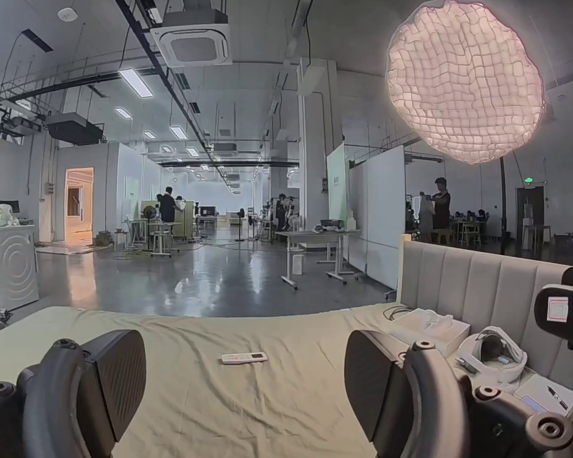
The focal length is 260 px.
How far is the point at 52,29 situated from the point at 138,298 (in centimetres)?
606.0

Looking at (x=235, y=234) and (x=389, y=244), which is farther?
(x=235, y=234)

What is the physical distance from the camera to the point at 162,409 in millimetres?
529

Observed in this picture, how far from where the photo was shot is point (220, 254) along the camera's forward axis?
5.790 m

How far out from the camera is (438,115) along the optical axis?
3.858ft

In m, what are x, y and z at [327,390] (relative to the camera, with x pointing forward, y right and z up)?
(0.685, 0.133, -0.474)

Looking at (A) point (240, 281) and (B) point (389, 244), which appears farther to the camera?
(A) point (240, 281)

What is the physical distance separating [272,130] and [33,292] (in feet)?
23.113

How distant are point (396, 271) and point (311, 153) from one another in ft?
13.391

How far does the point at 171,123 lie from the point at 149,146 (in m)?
0.960

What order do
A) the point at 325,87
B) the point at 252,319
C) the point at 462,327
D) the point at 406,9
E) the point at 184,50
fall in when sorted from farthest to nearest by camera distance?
the point at 325,87 → the point at 406,9 → the point at 184,50 → the point at 252,319 → the point at 462,327

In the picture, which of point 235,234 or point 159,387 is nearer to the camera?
point 159,387

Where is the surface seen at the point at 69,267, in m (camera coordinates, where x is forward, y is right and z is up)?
(3.620, -3.838, -0.760)

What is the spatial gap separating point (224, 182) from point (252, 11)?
14.696ft

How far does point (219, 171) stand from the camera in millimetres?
6998

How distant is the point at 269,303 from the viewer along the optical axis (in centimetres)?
290.3

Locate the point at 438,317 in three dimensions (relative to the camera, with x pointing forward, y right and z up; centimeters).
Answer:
(95.8, 63.9, -36.6)

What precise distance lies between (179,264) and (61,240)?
4414 mm

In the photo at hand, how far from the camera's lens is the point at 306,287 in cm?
352.6

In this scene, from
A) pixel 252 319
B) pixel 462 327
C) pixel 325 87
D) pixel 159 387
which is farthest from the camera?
pixel 325 87

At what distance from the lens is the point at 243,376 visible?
0.743 m

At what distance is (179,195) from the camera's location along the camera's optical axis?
22.411ft

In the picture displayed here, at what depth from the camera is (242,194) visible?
7.252m
